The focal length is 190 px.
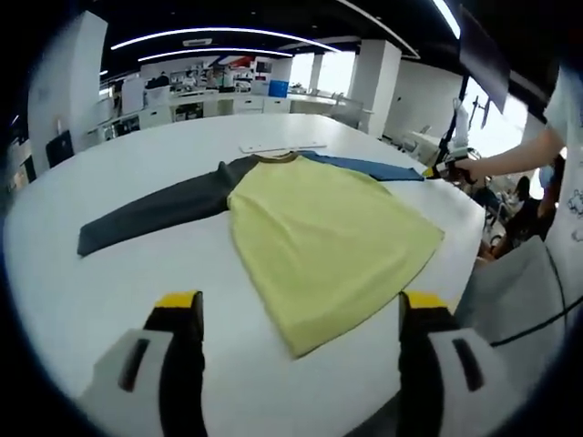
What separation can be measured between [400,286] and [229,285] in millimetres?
223

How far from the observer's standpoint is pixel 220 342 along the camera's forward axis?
145mm

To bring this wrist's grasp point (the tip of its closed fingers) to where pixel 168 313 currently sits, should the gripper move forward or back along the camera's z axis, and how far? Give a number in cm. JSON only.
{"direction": "back", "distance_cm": 5.7}

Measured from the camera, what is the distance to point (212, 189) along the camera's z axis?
33.2 centimetres

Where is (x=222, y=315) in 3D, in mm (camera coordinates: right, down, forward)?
(-80, 107, 169)

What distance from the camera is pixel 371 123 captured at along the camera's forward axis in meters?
4.001

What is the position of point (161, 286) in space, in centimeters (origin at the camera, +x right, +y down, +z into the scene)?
(-16.4, 8.7, 17.4)

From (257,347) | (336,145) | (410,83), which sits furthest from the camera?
(410,83)

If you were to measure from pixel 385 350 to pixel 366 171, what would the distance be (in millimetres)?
456

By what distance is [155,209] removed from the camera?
0.269m

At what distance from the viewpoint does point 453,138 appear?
427mm

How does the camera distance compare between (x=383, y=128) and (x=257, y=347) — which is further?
(x=383, y=128)

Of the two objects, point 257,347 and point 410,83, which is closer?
point 257,347

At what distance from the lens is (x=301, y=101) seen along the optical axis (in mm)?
2581

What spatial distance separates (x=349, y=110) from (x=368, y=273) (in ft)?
9.998

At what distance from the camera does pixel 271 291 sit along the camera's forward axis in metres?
0.202

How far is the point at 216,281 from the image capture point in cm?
19.9

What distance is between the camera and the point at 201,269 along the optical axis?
207mm

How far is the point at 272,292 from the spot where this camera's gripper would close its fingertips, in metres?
0.089

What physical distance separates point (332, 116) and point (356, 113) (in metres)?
0.409

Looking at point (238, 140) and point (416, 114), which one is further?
point (416, 114)

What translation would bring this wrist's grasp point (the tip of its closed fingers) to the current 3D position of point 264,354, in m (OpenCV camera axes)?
(-0.030, 0.084, 0.020)

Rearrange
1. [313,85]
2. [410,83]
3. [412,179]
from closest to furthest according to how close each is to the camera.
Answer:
[412,179]
[410,83]
[313,85]

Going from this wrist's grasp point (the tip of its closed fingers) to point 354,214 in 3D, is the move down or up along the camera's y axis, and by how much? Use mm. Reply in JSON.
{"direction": "up", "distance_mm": 48}

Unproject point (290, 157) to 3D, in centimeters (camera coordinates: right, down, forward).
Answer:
(-2.3, -14.5, 48.2)

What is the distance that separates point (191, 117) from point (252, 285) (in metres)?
5.015

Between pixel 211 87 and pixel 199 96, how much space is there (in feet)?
10.905
